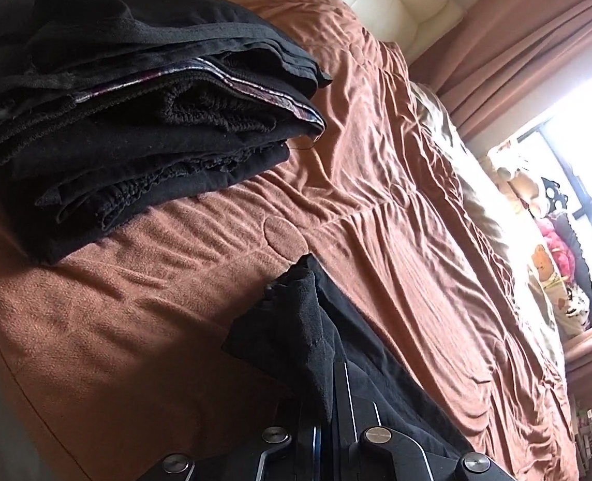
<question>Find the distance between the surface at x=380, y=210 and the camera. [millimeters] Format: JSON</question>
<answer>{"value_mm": 539}</answer>
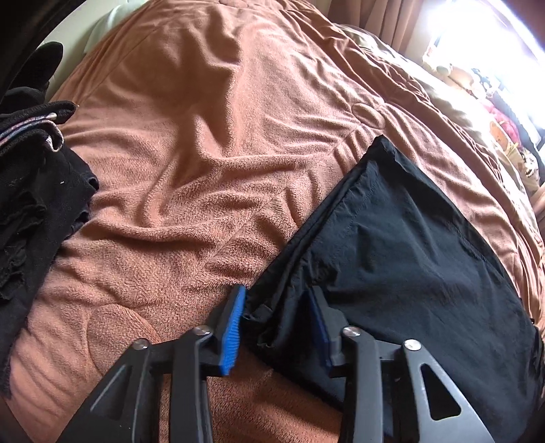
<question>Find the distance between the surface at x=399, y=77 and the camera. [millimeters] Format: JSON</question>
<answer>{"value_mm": 366}</answer>
